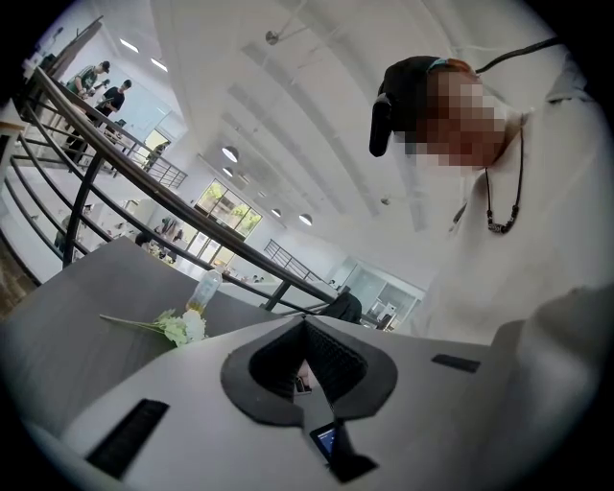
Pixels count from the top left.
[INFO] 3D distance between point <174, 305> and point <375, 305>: 552 cm.
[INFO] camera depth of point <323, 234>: 593 cm.
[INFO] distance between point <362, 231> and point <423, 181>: 270 cm.
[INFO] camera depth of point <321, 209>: 605 cm.
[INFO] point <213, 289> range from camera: 43 cm.
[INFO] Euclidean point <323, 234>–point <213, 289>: 564 cm.
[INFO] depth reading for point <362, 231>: 475 cm.
